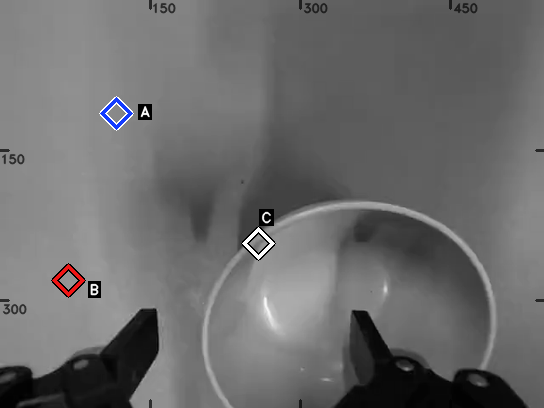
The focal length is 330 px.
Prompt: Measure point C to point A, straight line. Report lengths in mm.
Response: 102

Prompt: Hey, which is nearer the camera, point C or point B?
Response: point C

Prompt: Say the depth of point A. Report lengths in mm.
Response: 174

